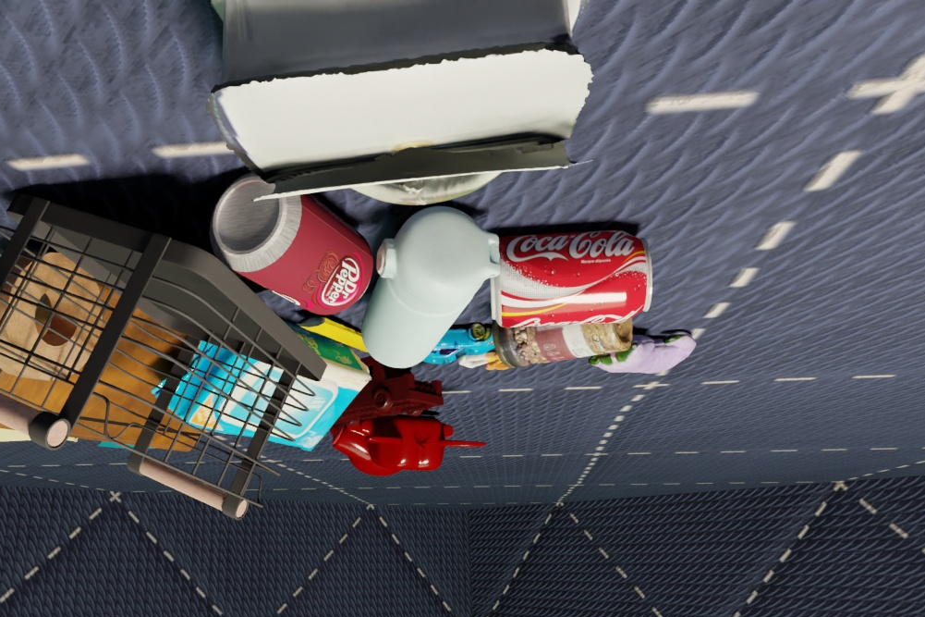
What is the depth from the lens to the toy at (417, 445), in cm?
109.6
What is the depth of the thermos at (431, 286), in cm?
62.4
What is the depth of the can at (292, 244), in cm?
53.3
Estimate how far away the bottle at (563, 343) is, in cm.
72.5
